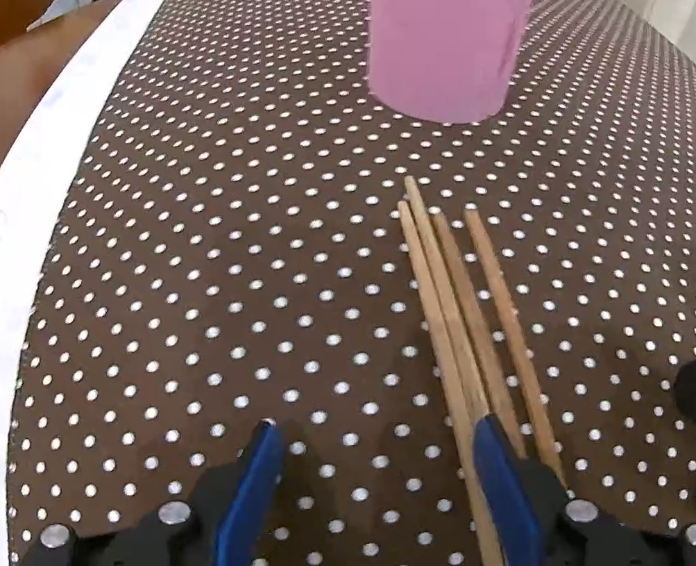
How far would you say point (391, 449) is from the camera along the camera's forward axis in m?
0.118

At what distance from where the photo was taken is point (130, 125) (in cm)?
20.8

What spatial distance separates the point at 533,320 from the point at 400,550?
89 millimetres

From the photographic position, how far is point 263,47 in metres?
0.251

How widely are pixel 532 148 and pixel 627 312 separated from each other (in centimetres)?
9.6

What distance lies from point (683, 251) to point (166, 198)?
24.4 centimetres

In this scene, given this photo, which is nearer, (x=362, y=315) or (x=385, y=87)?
(x=362, y=315)

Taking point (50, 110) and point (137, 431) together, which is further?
point (50, 110)

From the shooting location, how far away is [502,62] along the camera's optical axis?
0.569 feet

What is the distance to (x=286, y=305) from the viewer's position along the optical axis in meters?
0.144

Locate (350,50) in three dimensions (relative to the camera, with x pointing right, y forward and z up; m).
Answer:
(0.000, 0.244, 0.149)

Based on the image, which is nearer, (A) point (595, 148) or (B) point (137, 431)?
(B) point (137, 431)

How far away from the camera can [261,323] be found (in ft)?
0.466

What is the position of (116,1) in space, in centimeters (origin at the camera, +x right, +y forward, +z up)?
(-27.6, 36.9, 33.9)

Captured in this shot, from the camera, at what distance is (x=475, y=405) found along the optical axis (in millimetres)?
123

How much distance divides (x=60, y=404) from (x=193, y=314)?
0.061 metres

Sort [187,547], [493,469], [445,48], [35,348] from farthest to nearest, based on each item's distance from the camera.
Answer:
[445,48] → [35,348] → [493,469] → [187,547]

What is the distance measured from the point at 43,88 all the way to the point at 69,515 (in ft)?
1.057

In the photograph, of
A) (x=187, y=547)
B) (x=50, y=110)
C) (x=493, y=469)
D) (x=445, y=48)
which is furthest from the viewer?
(x=50, y=110)

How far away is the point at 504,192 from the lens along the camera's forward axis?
0.572 ft

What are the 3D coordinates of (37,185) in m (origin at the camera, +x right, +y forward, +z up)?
(-0.172, 0.187, 0.058)

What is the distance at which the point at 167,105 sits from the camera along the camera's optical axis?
21.6cm
